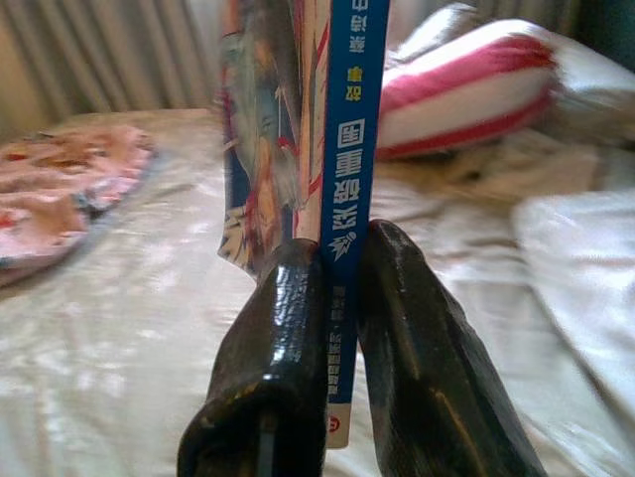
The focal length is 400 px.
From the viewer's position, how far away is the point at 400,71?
877mm

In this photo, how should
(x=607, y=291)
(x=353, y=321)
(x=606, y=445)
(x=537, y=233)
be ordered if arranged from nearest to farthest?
1. (x=353, y=321)
2. (x=606, y=445)
3. (x=607, y=291)
4. (x=537, y=233)

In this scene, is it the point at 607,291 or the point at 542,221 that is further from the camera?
the point at 542,221

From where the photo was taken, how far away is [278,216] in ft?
0.535

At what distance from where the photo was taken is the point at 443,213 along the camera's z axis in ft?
2.604

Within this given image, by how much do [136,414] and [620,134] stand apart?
1.006 meters

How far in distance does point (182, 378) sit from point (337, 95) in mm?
524

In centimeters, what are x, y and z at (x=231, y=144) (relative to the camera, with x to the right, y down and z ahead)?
(-4.3, -4.7, 20.1)

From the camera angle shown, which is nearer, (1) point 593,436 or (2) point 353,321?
(2) point 353,321

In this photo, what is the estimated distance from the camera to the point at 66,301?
0.665 metres

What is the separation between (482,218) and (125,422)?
0.676m

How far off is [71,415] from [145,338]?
129 millimetres

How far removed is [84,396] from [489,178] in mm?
813

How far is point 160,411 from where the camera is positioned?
0.477 meters

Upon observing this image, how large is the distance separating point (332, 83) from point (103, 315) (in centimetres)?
67.6

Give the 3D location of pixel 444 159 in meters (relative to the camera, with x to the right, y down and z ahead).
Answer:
(0.300, -0.179, 0.923)

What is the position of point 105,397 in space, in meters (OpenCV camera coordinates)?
(-0.267, 0.204, 0.501)

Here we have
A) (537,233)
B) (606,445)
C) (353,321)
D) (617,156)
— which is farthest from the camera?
(617,156)

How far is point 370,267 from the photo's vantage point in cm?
7.8

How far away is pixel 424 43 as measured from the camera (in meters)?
1.053

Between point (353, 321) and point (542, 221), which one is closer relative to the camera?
point (353, 321)

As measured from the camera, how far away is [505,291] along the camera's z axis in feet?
1.929

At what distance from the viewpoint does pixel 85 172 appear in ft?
3.429
